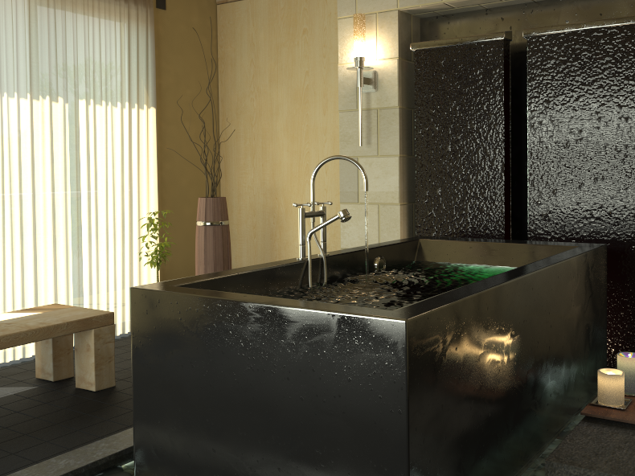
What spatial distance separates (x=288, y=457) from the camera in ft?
6.93

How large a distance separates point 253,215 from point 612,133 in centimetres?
286

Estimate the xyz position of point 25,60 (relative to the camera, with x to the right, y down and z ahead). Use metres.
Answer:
(-1.78, -1.08, 4.35)

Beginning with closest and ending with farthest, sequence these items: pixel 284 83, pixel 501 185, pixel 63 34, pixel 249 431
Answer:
pixel 249 431, pixel 501 185, pixel 63 34, pixel 284 83

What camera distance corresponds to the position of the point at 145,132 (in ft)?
16.9

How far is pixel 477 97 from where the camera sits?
13.7 ft

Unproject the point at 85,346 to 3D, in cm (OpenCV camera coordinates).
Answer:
(-122, 57, 383)

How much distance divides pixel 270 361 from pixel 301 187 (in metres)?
3.35

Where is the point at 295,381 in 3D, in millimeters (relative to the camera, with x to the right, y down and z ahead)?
(-63, 411, 2074)

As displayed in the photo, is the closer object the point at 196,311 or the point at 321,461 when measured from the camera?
the point at 321,461

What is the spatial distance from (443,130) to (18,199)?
2.63 meters

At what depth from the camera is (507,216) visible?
418 centimetres

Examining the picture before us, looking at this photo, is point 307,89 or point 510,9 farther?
point 307,89

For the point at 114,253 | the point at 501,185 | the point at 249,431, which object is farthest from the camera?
the point at 114,253

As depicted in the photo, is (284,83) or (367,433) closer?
(367,433)

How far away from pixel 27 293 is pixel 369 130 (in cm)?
236

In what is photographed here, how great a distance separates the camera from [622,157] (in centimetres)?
375

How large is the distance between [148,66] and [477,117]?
243cm

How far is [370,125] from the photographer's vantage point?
15.1 feet

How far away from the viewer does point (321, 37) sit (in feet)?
16.9

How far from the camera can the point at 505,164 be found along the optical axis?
4.14 meters

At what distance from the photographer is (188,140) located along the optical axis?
5554 mm

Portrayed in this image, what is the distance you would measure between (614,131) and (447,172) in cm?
100
